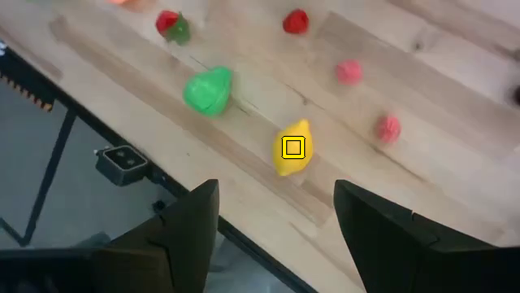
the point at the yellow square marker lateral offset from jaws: Right by 2.5 centimeters.
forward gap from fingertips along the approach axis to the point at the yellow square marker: 16.1 centimeters.
